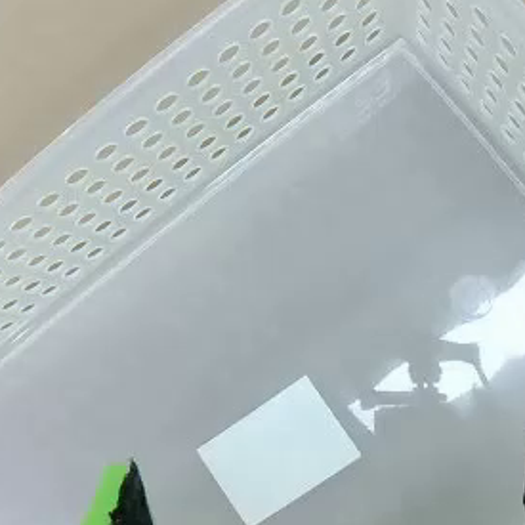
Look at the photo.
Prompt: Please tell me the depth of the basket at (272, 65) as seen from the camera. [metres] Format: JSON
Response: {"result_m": 0.240}

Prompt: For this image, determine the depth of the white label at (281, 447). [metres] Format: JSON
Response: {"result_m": 0.255}

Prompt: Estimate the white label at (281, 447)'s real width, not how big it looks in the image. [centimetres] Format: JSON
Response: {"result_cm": 5.2}

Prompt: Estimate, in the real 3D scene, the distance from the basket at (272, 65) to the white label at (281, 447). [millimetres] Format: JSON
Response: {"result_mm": 141}

